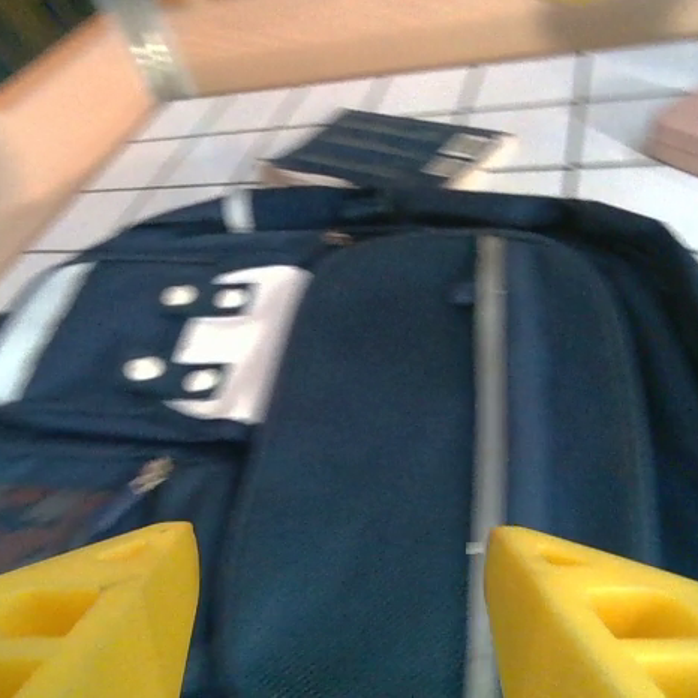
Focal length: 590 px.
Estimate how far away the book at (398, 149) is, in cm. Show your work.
Real span: about 19.4 cm
Edges: (296, 147), (508, 153)
Apparent span = sqrt((508 - 296)^2 + (153 - 147)^2) = 212 px
Distance from the camera = focal length * real span / apparent span = 590 * 19.4 / 212 = 54.0 cm
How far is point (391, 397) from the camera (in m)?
0.272
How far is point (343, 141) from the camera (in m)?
0.543
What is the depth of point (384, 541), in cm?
22.9
